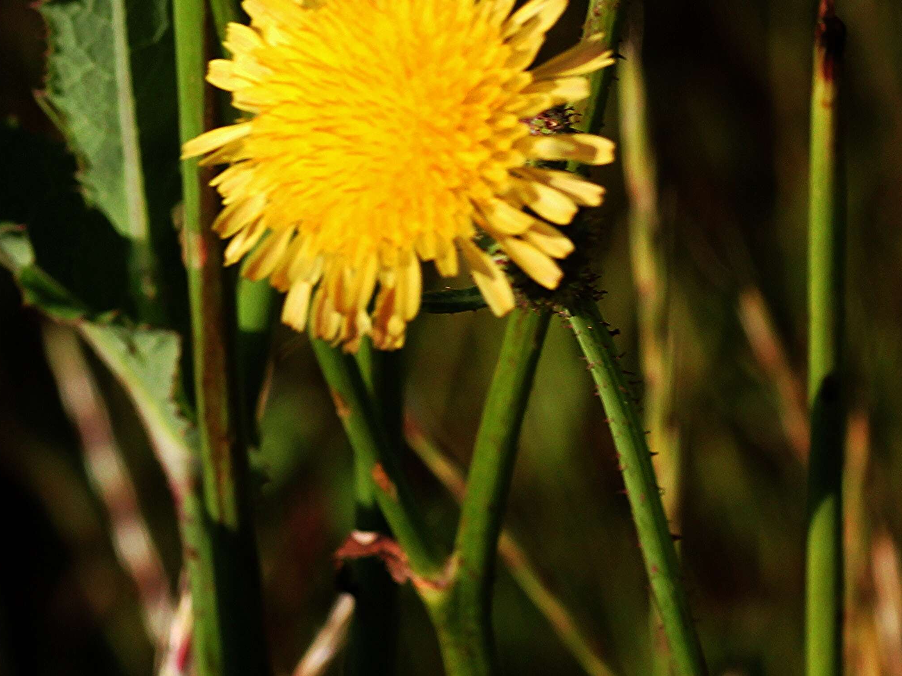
the flower center at [387, 117] grasp width:
2.5 centimetres
measured depth of the flower center at [387, 117]:
16.0 centimetres
range to the dried brown fragment on stem at [829, 0]:
17.2 centimetres
the serrated green leaf at [116, 20] depth (from camera):
19.4 centimetres
